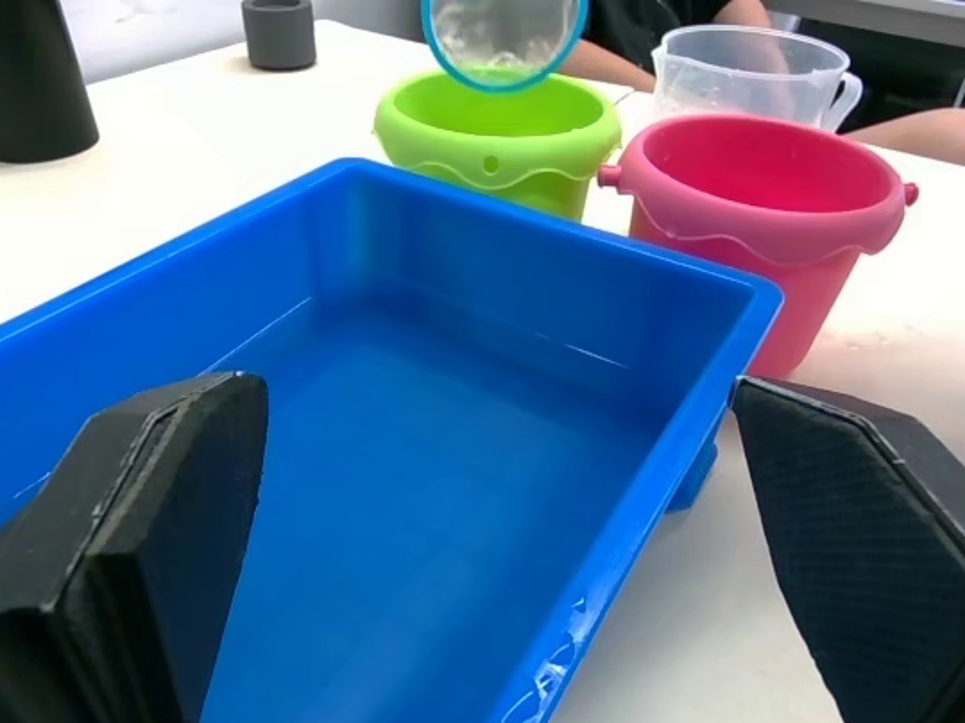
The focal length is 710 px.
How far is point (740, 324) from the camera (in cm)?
22.5
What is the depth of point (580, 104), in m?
0.35
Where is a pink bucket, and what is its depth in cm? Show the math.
Pixel: (717, 178)
Edges: (648, 129), (842, 286)
Size in the image = sqrt((842 - 648)**2 + (286 - 129)**2) = 250 px
True size ~ 10.8 cm
Distance from the camera = focal length * true size / size in the image = 710 * 10.8 / 250 = 30.7 cm
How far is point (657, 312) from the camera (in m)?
0.26
